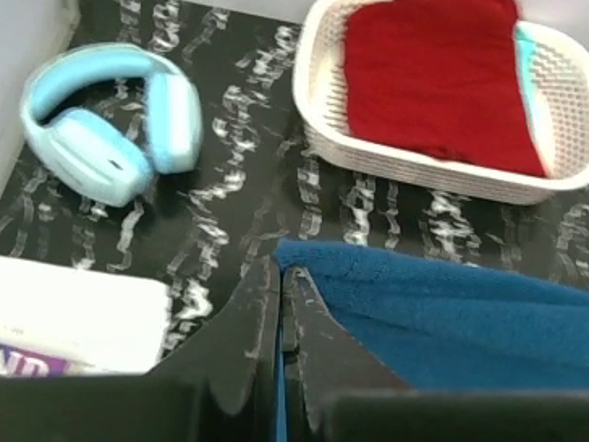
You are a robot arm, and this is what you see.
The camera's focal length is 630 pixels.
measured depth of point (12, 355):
22.4 inches
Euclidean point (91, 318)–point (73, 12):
16.8 inches
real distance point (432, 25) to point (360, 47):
3.6 inches
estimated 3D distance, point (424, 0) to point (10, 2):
18.9 inches
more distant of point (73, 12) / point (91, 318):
point (73, 12)
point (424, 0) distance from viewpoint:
29.6 inches
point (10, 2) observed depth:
27.3 inches
